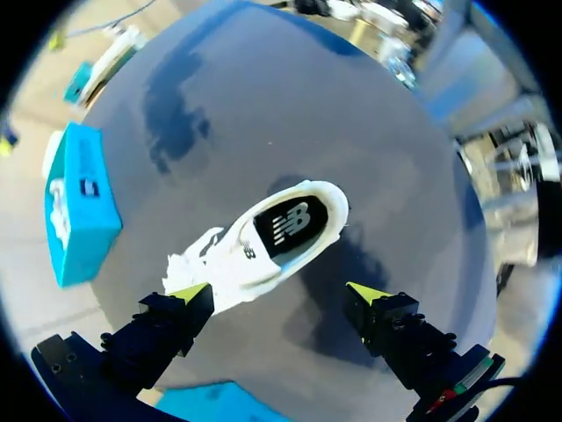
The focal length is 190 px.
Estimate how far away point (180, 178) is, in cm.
28.2
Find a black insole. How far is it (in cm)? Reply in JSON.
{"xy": [285, 226], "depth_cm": 22.1}
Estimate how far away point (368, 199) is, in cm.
24.9
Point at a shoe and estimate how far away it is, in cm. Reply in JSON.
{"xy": [244, 258], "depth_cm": 16.9}
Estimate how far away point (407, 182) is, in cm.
24.1
